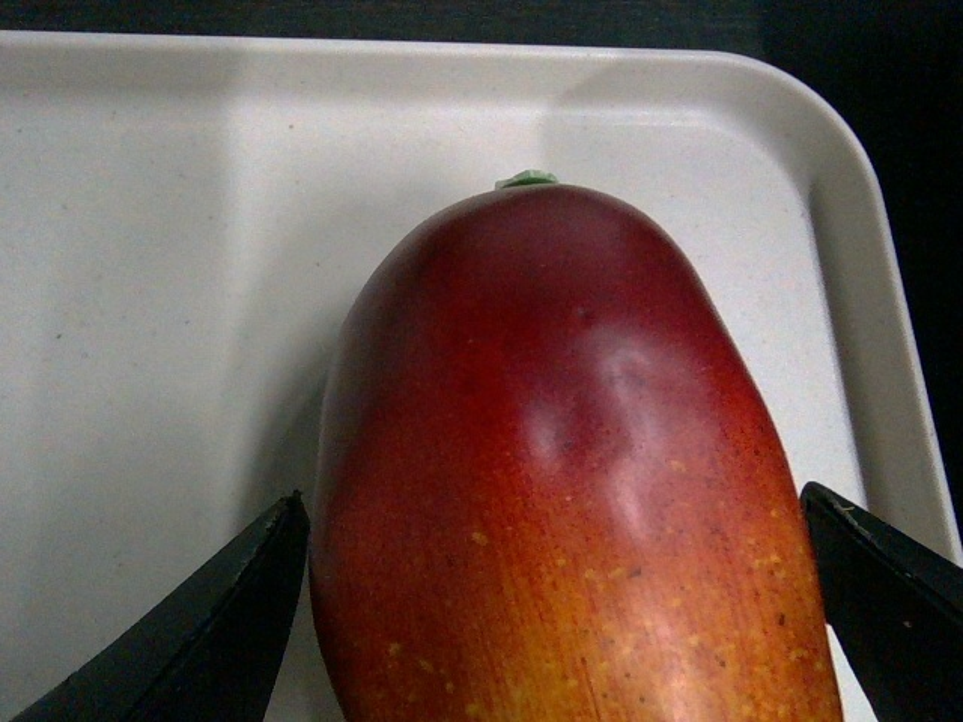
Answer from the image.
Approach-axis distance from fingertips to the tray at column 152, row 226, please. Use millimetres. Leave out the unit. 45
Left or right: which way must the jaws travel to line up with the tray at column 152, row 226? left
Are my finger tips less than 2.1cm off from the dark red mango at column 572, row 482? No
